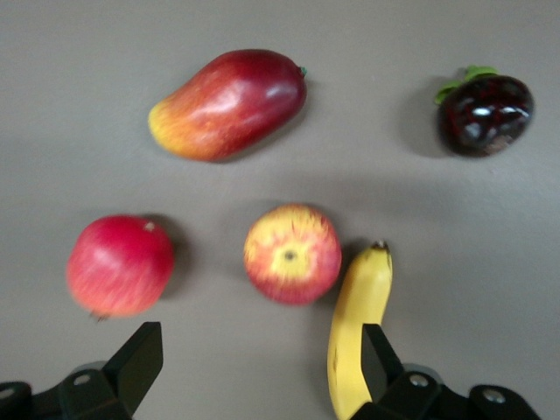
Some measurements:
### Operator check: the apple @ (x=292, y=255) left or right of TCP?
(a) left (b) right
(b) right

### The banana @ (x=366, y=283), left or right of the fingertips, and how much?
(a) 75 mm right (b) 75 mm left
(a) 75 mm right

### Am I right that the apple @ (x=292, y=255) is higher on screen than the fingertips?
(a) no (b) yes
(b) yes

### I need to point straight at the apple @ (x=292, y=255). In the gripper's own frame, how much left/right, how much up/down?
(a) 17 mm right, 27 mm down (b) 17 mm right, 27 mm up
(b) 17 mm right, 27 mm up

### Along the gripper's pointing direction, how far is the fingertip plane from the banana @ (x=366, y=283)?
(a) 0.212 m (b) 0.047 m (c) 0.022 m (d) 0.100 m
(d) 0.100 m

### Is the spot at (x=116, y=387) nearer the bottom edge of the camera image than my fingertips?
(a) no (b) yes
(b) yes

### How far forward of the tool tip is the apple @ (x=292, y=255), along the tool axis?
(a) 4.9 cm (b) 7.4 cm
(b) 7.4 cm

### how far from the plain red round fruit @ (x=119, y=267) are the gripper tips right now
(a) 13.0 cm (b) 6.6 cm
(a) 13.0 cm

